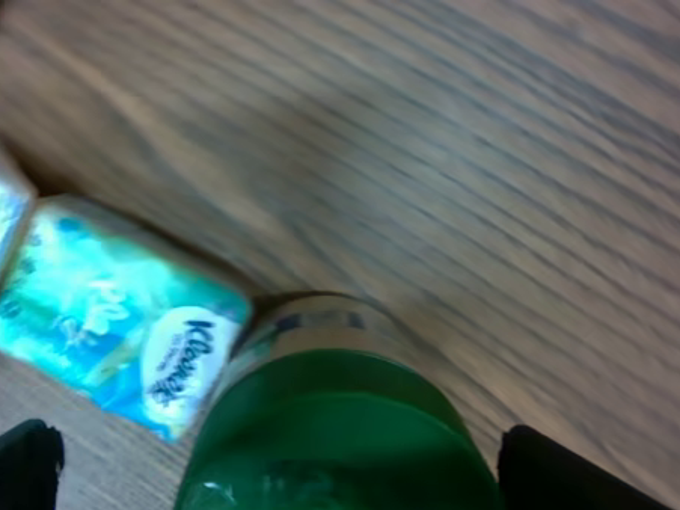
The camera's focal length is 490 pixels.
(1) hand lined up w/ the teal packet at (115, 314) to within 2 cm? (Y/N)
Solution: N
(2) How far must the jaws travel forward to reach the level of the teal packet at (115, 314) (cm)?
Solution: 5.6
